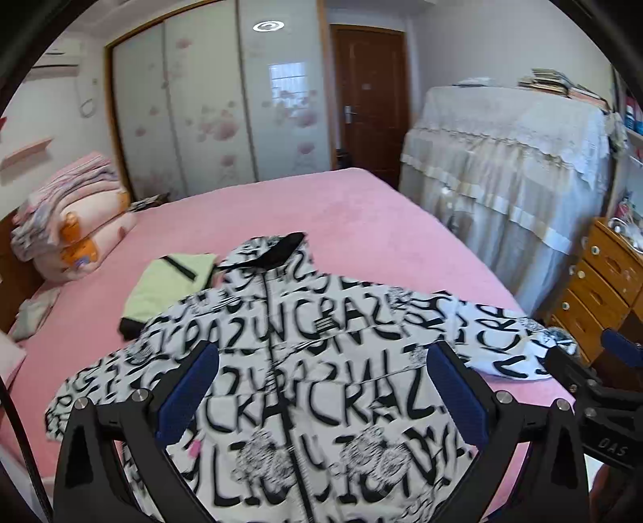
Query: camera to the spot at (x=491, y=396) distance pls
No need to be exact.
Result: roughly 62 millimeters
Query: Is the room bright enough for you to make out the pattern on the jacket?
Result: Yes, the room is well lit and the jacket's black-and-white pattern shows clearly.
Query: Which of the two, the spot at (x=362, y=215) or the black-and-white lettered zip jacket at pixel (x=306, y=362), is further from the camera?
Result: the spot at (x=362, y=215)
Query: Which has the lower depth value, the spot at (x=197, y=197) or the folded pale green garment at pixel (x=169, y=282)?
Result: the folded pale green garment at pixel (x=169, y=282)
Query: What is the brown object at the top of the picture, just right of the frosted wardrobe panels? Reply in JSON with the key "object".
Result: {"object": "door"}
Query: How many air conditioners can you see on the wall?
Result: You can see one air conditioner, at the upper left.
